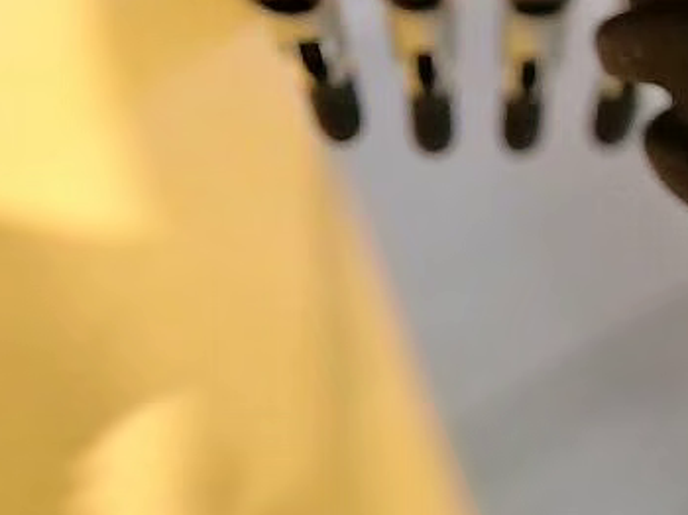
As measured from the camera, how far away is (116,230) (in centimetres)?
15.9

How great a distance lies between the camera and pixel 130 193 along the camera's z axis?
0.564ft

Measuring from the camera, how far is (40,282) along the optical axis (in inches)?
5.12

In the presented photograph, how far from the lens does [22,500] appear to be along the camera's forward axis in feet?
0.344

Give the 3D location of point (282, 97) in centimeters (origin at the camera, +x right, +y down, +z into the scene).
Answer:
(-3.3, -9.2, 35.5)

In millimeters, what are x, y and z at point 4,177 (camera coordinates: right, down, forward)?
(-67, -16, 136)

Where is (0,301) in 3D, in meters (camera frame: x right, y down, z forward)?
(-0.060, 0.008, 0.121)

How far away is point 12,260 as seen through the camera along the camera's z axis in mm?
127

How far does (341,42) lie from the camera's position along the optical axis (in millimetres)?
144

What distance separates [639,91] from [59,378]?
0.160 m

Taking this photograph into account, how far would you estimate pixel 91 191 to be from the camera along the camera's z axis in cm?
15.8

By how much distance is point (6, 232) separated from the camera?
5.11 inches

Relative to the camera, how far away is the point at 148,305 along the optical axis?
0.505 feet
